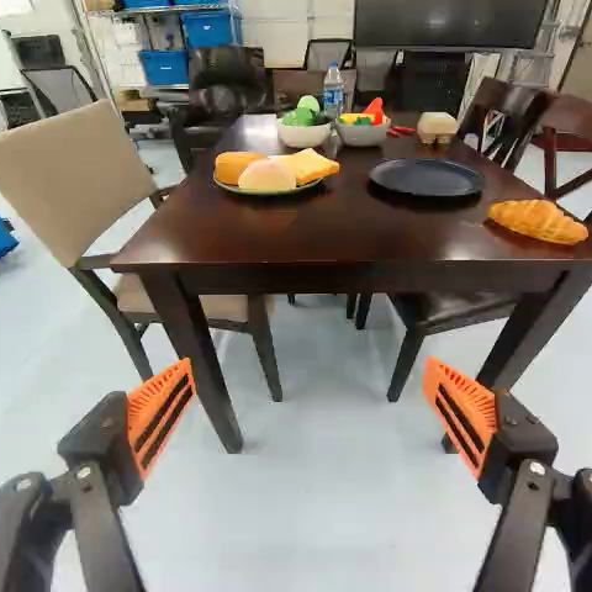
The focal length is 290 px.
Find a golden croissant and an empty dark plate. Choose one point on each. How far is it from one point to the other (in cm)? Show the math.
Golden croissant: pixel (539, 222), depth ≈ 45.7 cm
Empty dark plate: pixel (426, 180), depth ≈ 67.4 cm
Difference in the image plane ≈ 18.4 cm
Depth difference = 67.4 - 45.7 = 21.7 cm
Straight-line distance = √(difference in the image plane² + depth difference²) = √(18.4² + 21.7²) = 28.5 cm
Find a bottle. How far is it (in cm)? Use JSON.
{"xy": [333, 90], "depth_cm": 89.6}
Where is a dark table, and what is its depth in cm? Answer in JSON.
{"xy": [360, 246], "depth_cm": 46.4}
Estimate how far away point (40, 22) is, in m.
3.325
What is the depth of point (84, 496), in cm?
9.7
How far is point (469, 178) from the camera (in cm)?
66.5
